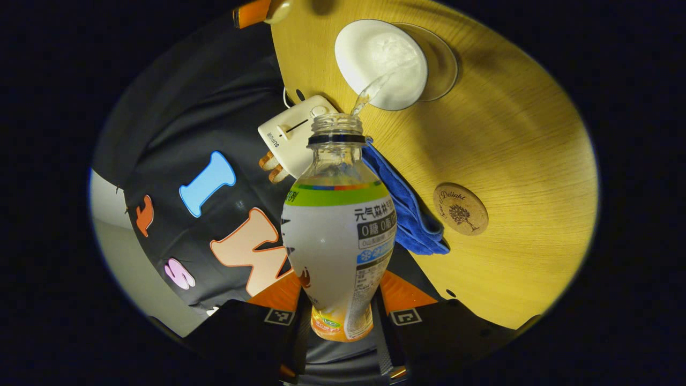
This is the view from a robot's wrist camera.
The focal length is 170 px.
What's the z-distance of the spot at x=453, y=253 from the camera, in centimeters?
Approximately 30.1 cm.
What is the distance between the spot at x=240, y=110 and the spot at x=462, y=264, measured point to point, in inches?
Approximately 38.8 in.
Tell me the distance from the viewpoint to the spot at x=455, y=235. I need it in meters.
Approximately 0.258 m.
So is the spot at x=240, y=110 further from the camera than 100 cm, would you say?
No.
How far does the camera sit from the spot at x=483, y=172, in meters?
Approximately 0.138 m.
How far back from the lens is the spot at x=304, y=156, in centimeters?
Approximately 28.8 cm.
